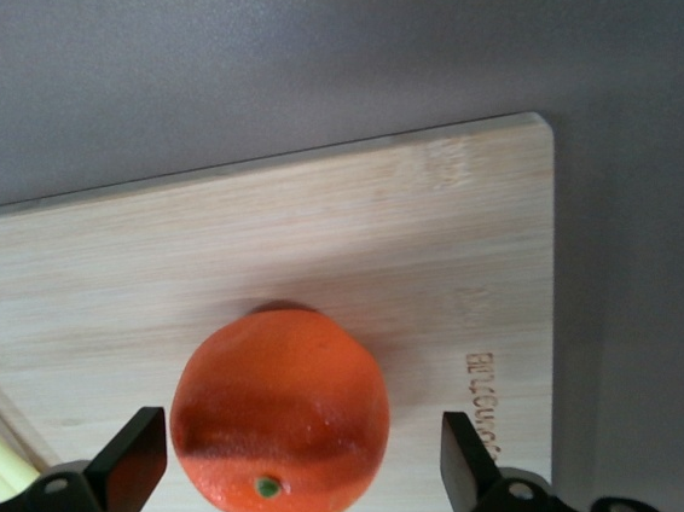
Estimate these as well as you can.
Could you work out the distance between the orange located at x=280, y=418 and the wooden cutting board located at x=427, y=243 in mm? 74 mm
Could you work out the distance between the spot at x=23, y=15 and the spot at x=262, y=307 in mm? 126 mm
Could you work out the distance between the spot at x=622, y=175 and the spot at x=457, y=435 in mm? 101 mm
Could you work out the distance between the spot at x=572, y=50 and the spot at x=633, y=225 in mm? 65 mm
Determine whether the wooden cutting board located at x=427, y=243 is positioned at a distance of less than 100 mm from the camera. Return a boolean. False
